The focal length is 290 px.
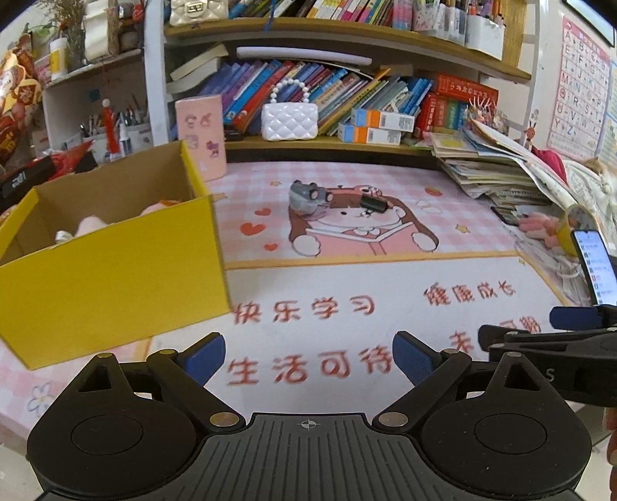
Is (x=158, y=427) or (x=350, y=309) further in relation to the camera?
(x=350, y=309)

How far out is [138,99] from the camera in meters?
0.68

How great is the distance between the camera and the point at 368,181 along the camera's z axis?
529 millimetres

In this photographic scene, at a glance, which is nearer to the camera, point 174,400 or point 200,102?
point 174,400

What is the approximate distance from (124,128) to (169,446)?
2.575 ft

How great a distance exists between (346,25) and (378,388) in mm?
634

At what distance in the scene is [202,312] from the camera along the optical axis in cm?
24.1

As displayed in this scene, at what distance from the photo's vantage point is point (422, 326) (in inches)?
10.01

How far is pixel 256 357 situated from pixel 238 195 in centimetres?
31.0

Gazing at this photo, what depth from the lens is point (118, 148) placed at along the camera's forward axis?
0.54m

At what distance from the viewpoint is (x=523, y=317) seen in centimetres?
26.0

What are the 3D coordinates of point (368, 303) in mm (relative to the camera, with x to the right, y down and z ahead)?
(56, 37, 277)

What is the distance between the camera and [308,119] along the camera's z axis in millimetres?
575

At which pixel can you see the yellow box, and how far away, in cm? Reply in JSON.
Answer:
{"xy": [116, 262], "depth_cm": 17.2}

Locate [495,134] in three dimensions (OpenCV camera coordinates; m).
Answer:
(0.406, -0.287, 0.490)

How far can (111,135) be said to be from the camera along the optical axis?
0.50m

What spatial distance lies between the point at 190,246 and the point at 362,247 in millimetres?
215

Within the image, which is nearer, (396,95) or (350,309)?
(350,309)
